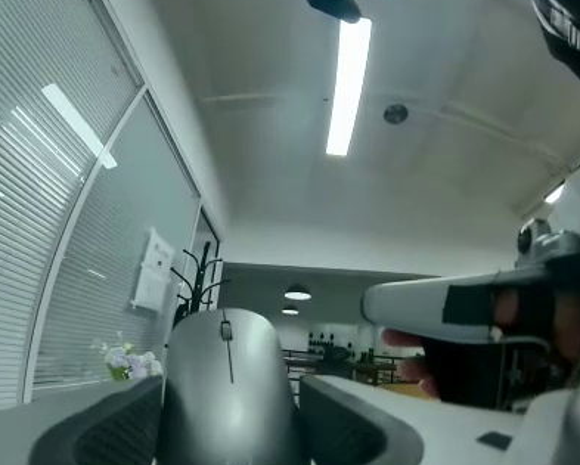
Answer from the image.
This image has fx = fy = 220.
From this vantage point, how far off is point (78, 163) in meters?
0.61
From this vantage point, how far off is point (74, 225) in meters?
0.59
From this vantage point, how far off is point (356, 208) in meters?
3.17
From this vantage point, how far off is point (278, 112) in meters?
2.34
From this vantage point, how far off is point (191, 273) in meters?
1.69
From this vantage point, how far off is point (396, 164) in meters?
2.98
